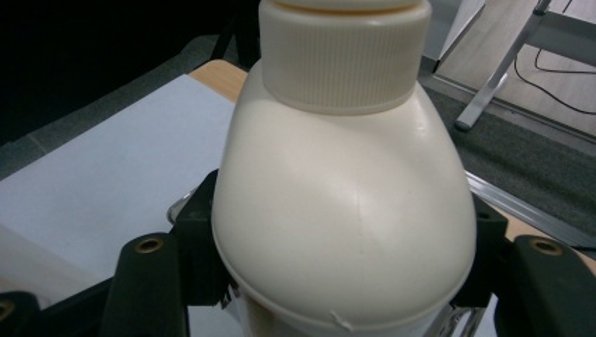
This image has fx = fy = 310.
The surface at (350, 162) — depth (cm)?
Somewhere near 6.4 cm.
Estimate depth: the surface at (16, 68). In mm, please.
1145 mm from the camera.
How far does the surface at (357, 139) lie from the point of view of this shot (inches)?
I'd say 2.6 in.
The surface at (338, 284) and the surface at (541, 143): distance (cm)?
Just about 160.1 cm.
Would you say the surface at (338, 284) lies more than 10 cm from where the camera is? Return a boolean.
false
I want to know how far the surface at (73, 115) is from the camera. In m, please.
1.426 m from the camera.
